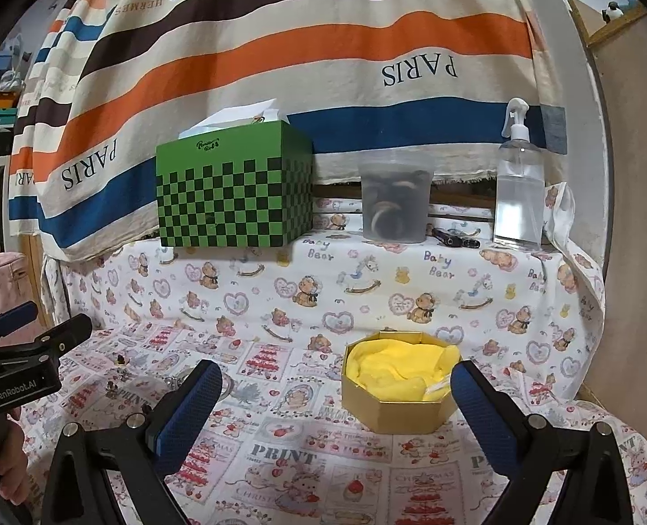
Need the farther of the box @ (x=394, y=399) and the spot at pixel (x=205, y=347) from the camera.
the spot at pixel (x=205, y=347)
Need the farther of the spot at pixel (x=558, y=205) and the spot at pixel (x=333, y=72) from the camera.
the spot at pixel (x=333, y=72)
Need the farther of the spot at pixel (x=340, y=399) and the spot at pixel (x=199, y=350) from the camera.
the spot at pixel (x=199, y=350)
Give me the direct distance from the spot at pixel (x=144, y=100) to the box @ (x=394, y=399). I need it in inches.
about 19 inches
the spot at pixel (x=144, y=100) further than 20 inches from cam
no
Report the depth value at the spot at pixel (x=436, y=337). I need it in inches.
about 11 inches
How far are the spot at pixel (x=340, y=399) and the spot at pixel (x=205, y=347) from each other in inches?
about 7 inches
